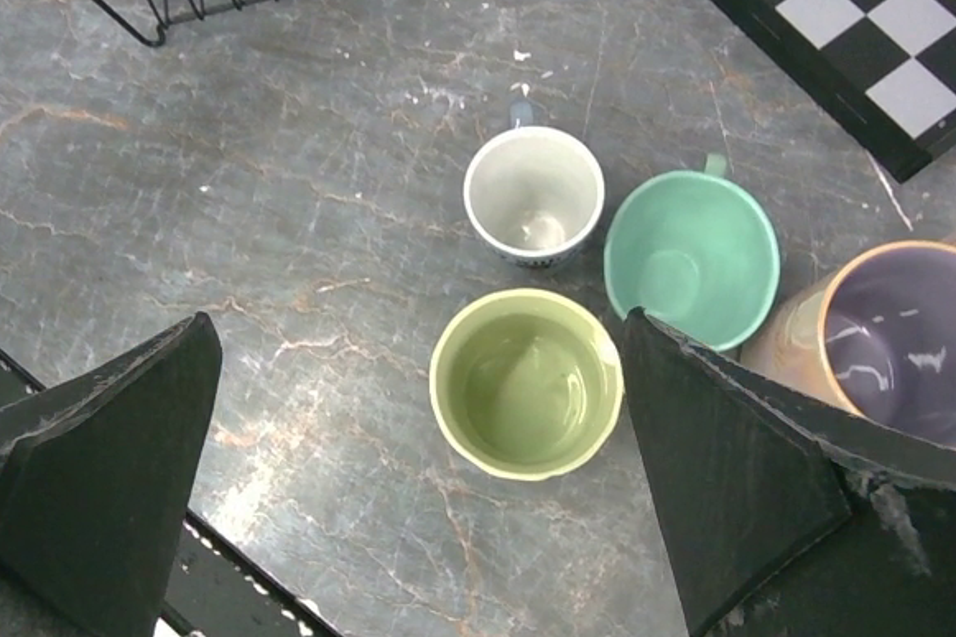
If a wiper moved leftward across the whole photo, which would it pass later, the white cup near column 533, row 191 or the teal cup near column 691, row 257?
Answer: the white cup
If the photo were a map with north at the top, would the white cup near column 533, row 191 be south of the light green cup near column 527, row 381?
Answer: no
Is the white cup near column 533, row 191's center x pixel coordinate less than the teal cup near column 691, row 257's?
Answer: yes
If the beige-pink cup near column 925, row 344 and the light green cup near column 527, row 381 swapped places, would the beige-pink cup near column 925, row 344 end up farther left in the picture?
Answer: yes
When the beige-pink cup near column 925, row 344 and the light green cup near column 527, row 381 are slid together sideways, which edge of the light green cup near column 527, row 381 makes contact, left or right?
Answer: right
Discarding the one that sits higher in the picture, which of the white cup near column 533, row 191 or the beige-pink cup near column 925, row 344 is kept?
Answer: the beige-pink cup
